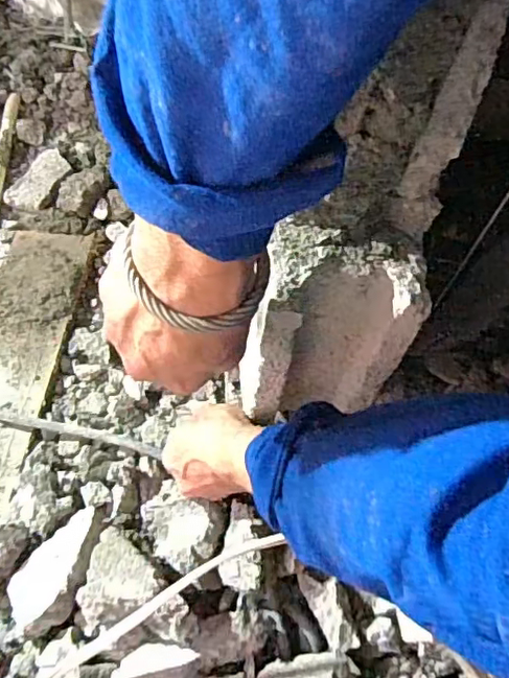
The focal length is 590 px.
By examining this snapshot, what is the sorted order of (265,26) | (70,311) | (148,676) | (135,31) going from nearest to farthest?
1. (265,26)
2. (135,31)
3. (148,676)
4. (70,311)

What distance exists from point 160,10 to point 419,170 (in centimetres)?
20.4

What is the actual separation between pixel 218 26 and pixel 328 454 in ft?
0.77

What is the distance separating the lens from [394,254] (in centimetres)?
34.8

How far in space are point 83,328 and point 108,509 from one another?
19.4 cm

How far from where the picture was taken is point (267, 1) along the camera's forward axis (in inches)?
5.07

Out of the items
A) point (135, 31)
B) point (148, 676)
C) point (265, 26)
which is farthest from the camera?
point (148, 676)

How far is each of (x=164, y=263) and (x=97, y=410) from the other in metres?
0.40

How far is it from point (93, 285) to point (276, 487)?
395mm

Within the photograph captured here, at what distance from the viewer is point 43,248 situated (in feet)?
2.23

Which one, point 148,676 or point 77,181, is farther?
point 77,181

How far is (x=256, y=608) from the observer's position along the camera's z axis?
0.49 m

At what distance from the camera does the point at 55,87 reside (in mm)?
800

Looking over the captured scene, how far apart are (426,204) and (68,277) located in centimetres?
44.5

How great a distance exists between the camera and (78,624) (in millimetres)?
508

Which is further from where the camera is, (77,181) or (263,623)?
(77,181)

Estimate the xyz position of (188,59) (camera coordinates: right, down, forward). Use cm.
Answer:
(-1.8, -7.7, 15.1)

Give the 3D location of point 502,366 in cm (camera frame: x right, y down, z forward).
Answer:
(22.4, 1.8, 59.4)

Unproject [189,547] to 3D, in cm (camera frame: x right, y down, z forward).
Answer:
(-5.6, 16.2, 50.3)

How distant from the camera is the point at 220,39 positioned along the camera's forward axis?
0.14 meters

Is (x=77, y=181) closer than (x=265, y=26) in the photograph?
No

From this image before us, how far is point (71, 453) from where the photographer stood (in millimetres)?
589

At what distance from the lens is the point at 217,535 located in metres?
0.51
